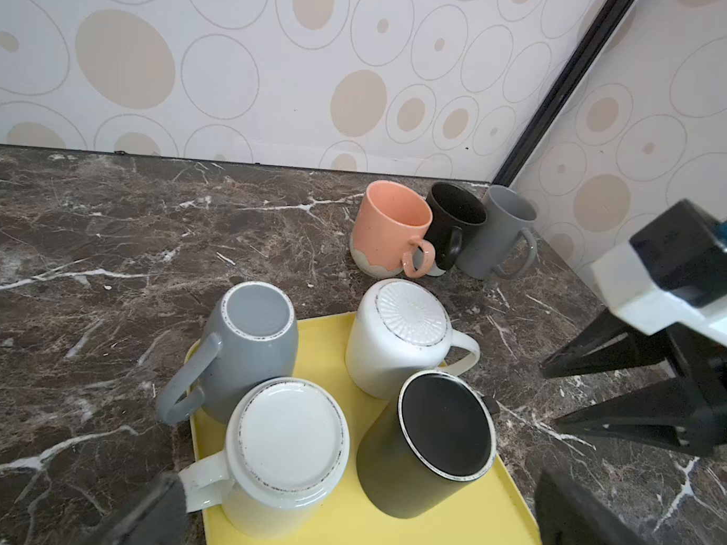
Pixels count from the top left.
If the handle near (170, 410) were packed so it is in the same image column as the black mug near (426, 449), would that mean pushing it left? Answer: no
If someone looked at this image through the back of the sheet, on which side of the grey mug near (247, 349) would they see the black mug near (426, 449), left or right? Answer: left
Say the handle is blown leftward. Does it drift toward the edge or the middle of the image? Answer: the edge
